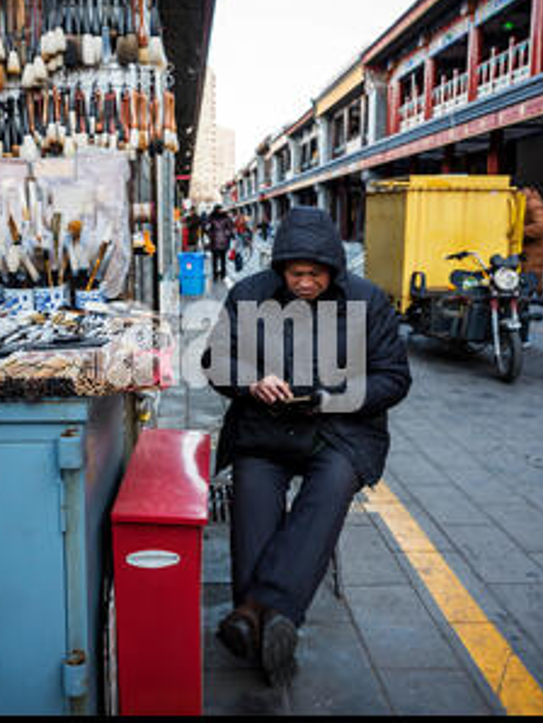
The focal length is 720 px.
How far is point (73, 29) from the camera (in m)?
3.732
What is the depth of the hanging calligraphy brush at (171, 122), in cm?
428.1
